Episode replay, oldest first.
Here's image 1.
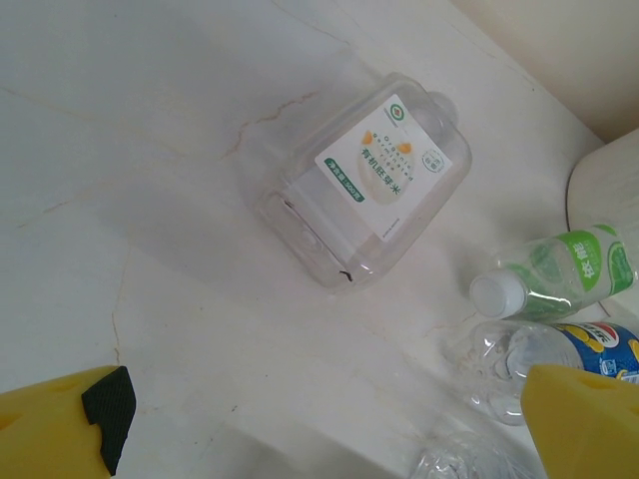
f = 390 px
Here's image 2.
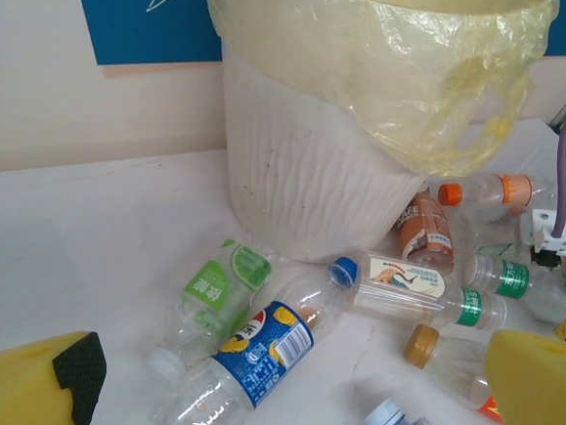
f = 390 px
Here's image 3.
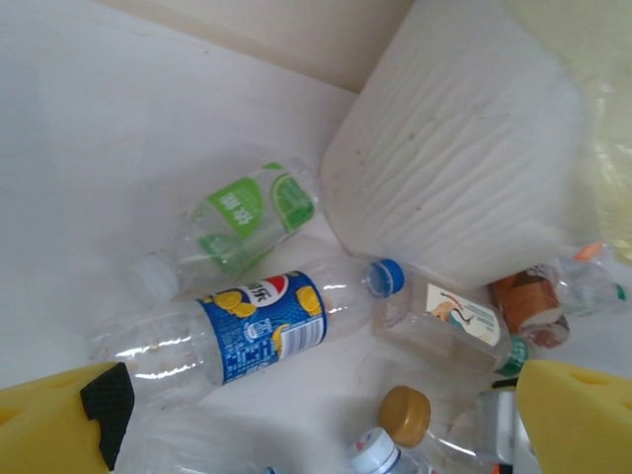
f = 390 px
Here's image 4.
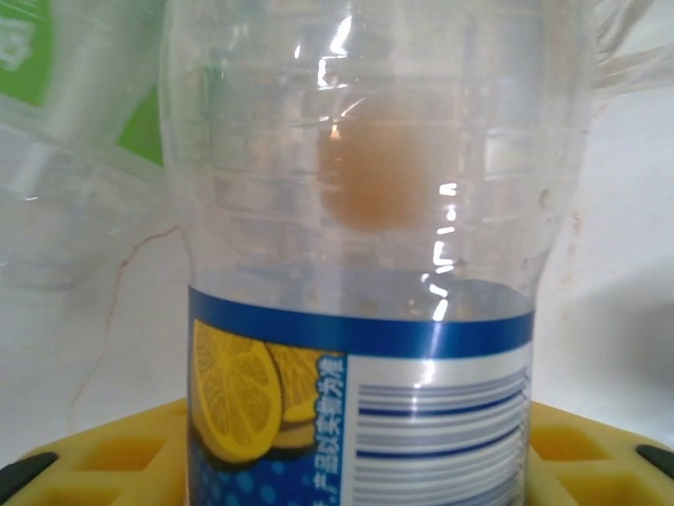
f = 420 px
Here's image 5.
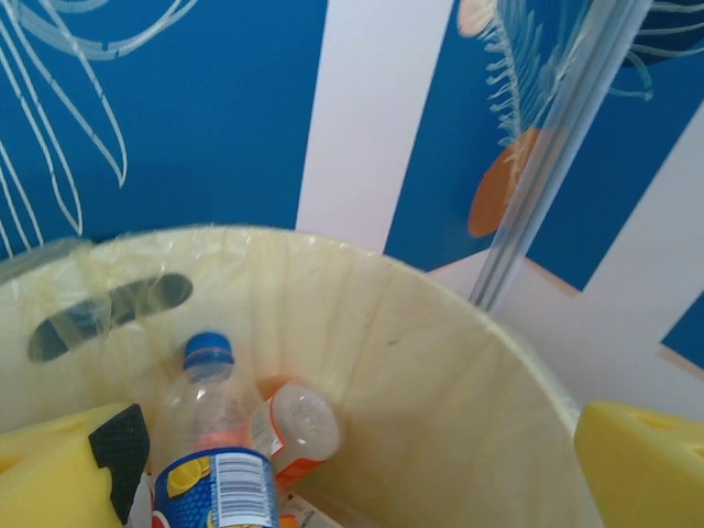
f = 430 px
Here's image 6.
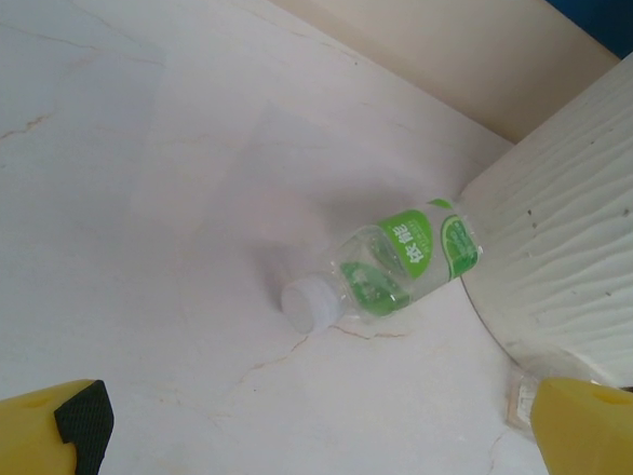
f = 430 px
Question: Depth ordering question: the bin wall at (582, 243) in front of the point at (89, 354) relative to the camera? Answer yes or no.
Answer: no

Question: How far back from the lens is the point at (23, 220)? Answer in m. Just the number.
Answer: 0.217

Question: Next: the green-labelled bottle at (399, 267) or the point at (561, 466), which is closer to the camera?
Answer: point at (561, 466)

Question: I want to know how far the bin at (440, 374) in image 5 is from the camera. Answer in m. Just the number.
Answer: 0.264

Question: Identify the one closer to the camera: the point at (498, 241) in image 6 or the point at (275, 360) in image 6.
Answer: point at (275, 360) in image 6

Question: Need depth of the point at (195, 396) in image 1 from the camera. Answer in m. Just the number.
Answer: 0.198

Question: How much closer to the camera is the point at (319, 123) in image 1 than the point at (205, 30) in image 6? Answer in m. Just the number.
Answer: 0.056

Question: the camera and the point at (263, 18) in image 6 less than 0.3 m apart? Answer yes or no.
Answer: no

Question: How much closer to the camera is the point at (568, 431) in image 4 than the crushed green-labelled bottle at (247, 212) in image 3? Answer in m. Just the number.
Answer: 0.202

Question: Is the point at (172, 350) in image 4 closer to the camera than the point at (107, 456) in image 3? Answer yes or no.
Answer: no

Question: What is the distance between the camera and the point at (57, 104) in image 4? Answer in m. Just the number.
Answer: 0.096

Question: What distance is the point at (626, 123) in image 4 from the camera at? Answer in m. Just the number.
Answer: 0.132

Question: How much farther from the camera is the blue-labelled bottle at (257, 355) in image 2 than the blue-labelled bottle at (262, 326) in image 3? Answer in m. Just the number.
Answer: 0.078

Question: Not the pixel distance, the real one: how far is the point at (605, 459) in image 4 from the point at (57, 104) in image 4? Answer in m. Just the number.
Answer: 0.128

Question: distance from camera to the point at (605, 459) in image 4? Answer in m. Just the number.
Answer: 0.060

